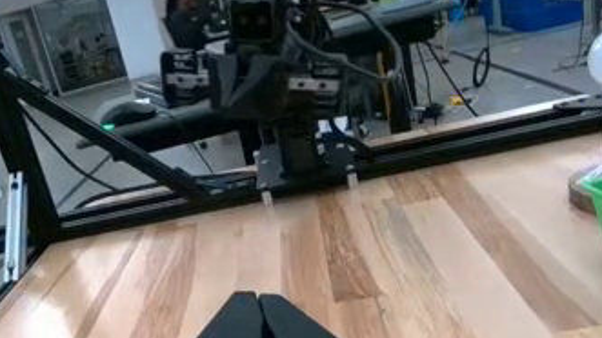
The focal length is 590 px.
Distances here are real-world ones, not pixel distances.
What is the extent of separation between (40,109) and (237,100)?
32.4 cm

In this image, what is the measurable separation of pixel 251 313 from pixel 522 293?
403 mm

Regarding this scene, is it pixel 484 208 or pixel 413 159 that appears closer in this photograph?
pixel 484 208

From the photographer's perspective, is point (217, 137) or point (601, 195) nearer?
point (601, 195)

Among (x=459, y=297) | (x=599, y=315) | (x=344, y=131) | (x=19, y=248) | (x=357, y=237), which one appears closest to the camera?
(x=599, y=315)

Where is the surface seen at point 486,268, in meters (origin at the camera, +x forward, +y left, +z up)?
(0.496, -0.145, -0.080)

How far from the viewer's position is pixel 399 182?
0.72 metres

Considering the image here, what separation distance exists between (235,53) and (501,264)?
0.30 metres

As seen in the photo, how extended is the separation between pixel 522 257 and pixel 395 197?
7.68 inches

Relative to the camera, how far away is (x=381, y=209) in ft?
2.14

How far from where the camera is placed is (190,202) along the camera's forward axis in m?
0.76

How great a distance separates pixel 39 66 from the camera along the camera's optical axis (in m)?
4.47

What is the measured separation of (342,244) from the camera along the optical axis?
0.58 metres

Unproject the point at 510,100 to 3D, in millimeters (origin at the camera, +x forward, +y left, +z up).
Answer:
(4038, -1294, 419)

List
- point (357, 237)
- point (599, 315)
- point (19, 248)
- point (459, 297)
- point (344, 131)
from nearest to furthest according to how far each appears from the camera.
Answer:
1. point (599, 315)
2. point (459, 297)
3. point (357, 237)
4. point (19, 248)
5. point (344, 131)

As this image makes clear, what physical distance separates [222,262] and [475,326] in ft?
0.87

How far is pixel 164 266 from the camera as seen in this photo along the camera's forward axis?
0.62 meters

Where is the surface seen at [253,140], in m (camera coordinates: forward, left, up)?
(1.167, 0.096, 0.054)

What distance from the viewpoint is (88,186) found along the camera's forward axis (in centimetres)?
90.5

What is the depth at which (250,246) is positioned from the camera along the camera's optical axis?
62.6 centimetres

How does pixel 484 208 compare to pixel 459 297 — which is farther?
pixel 484 208

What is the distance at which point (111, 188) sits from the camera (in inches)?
34.82

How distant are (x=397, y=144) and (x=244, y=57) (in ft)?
0.98
